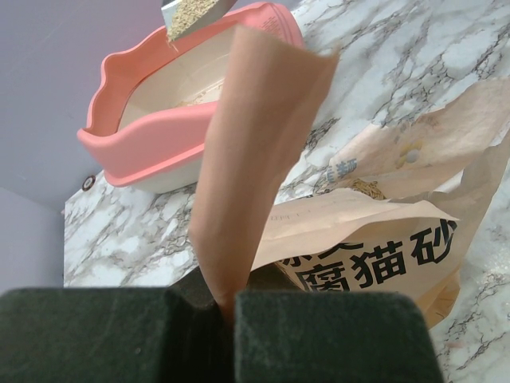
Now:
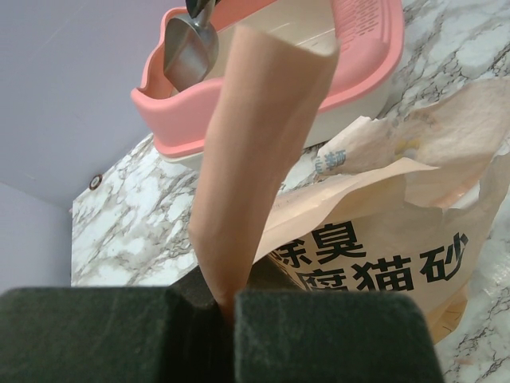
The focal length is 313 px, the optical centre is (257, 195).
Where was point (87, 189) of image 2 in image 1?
[79, 190]
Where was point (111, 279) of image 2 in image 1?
[106, 278]
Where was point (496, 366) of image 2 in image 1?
[483, 348]
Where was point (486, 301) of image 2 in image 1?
[474, 287]
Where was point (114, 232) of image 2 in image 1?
[108, 232]
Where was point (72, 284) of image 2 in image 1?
[65, 284]
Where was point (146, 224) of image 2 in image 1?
[140, 223]
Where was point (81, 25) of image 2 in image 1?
[77, 26]
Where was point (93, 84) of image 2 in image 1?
[88, 84]
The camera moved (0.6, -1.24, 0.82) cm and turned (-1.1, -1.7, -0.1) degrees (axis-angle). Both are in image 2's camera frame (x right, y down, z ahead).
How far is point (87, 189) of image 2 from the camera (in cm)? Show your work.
Same point in image 1: (79, 190)
Lens distortion: small
Without the rotation = (79, 190) rotated by (1.1, 1.7, 0.1) degrees = (91, 184)
Parallax in y = 184 - 189 = -5 px, too small to triangulate
Depth by eye ≈ 71.8 cm
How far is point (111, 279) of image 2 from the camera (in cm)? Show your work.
Same point in image 1: (106, 278)
Lens distortion: small
Without the rotation = (106, 278) rotated by (1.1, 1.7, 0.1) degrees = (118, 270)
Parallax in y = 270 - 279 = -9 px, too small to triangulate
Depth by eye ≈ 52.0 cm
